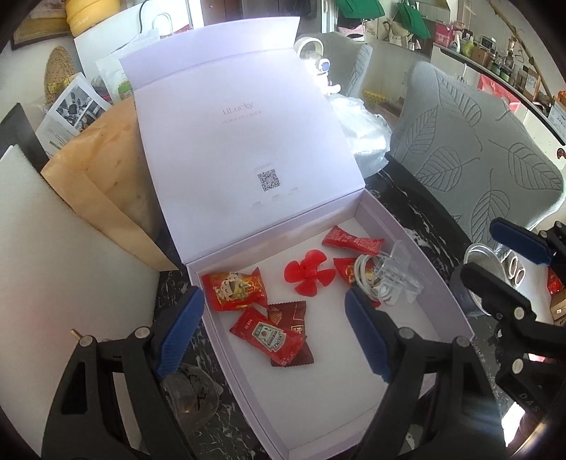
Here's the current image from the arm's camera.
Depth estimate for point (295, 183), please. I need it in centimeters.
22.4
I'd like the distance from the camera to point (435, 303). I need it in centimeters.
18.3
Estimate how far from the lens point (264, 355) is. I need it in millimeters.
196
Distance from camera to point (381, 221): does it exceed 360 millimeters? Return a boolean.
false
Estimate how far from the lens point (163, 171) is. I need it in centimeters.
19.5
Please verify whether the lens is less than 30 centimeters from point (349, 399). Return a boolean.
true
